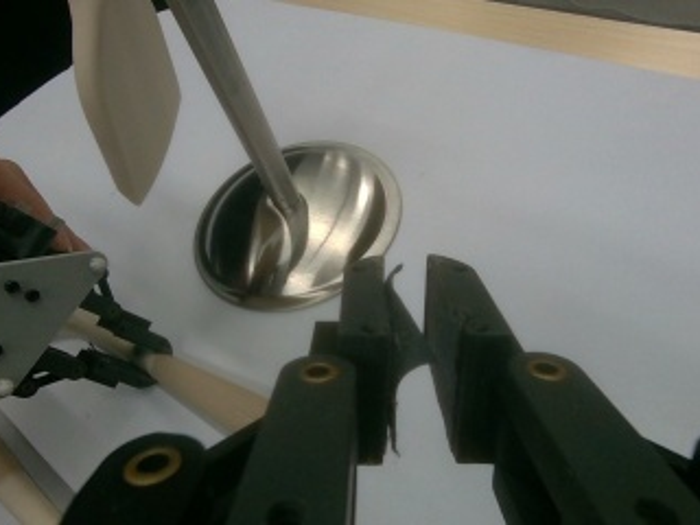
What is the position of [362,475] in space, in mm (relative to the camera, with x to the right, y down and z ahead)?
(6, 103, 229)

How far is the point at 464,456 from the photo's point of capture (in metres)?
0.08

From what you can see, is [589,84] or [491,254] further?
[589,84]

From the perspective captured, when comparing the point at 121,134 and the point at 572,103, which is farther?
the point at 572,103

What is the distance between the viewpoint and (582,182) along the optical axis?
297 millimetres

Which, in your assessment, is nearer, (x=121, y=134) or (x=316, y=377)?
(x=316, y=377)

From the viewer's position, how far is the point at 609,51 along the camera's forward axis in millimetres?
379

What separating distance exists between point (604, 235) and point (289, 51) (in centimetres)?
33.3

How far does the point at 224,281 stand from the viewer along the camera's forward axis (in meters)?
0.31

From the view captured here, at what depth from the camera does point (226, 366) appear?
28.0cm

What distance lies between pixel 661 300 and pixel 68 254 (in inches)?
10.82

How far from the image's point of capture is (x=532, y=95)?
13.82 inches

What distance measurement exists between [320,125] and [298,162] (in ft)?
0.15

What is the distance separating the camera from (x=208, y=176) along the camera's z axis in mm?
380

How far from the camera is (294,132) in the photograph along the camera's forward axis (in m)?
0.39

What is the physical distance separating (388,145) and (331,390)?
31.0 centimetres

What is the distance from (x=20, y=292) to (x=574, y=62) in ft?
1.26

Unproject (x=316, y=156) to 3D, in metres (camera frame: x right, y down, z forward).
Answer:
(-0.025, -0.079, 0.357)

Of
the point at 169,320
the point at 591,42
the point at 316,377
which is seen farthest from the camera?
the point at 591,42

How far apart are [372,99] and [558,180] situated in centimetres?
16.5

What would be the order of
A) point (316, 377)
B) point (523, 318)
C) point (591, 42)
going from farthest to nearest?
1. point (591, 42)
2. point (523, 318)
3. point (316, 377)

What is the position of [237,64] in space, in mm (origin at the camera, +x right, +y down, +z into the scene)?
(-56, -98, 236)

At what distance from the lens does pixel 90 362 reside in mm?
251
